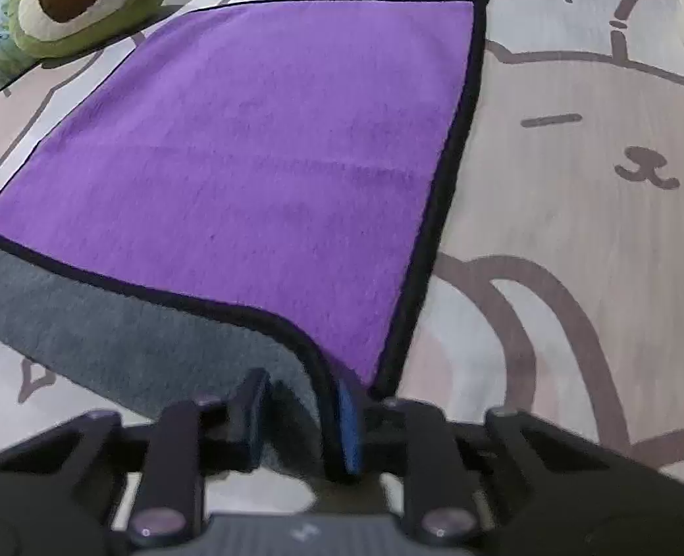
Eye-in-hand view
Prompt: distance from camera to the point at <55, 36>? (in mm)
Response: Roughly 377 millimetres.

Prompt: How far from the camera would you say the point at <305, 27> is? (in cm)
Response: Estimated at 32.6 centimetres.

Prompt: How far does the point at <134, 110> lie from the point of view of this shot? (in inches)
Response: It's roughly 12.0 inches from the lens.

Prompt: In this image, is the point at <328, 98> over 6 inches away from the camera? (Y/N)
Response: Y

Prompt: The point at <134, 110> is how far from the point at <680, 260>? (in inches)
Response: Around 13.3 inches.

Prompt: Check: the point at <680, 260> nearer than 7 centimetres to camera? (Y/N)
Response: N

